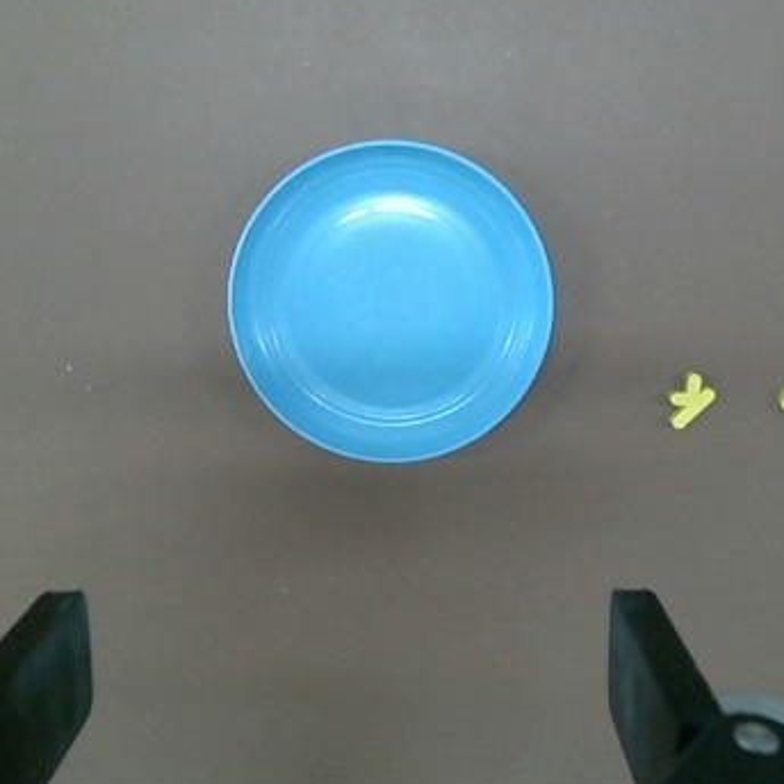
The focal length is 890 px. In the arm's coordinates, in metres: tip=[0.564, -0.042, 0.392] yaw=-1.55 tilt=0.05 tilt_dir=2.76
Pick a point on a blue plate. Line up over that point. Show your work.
Blue plate: pixel (388, 279)
Spot straight below the gripper: (405, 290)
Offset right in the image ≈ -0.010 m
Offset up in the image ≈ 0.007 m
Image right, in the arm's axes = (cos(yaw), sin(yaw)) = (cos(-1.55), sin(-1.55)) = (0.021, -1.000)
Image up, in the arm's axes = (-sin(yaw), cos(yaw)) = (1.000, 0.021)
Move = offset right · image right + offset up · image up = -0.010 · (0.021, -1.000) + 0.007 · (1.000, 0.021) = (0.007, 0.010) m
Goal = tip + move = (0.564, -0.042) + (0.007, 0.010) = (0.571, -0.032) m
Length of the move = √(0.007² + 0.010²) = 0.012 m
Lined up before the move (within 0.02 m)? 0.012 < 0.02, so yes
